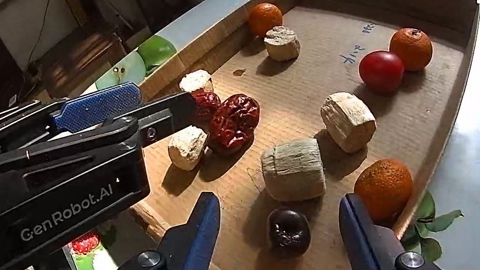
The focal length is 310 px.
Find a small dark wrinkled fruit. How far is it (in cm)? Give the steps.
Position in the image: (288, 229)
Edges: (267, 232), (309, 232)
Span in the image = 309 - 267 = 42 px
Actual span ≈ 2.0 cm
Depth = focal length × actual span / span in the image = 310 × 2.0 / 42 = 14.8 cm
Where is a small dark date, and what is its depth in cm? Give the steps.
Position in the image: (236, 118)
Edges: (217, 152), (249, 97)
Span in the image = √((249 - 217)² + (152 - 97)²) = 64 px
Actual span ≈ 4.2 cm
Depth = focal length × actual span / span in the image = 310 × 4.2 / 64 = 20.3 cm
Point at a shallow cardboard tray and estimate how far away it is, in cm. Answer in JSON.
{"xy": [341, 14], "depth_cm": 29.9}
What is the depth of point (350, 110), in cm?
17.4
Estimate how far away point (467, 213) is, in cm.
14.5
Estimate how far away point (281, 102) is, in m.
0.23
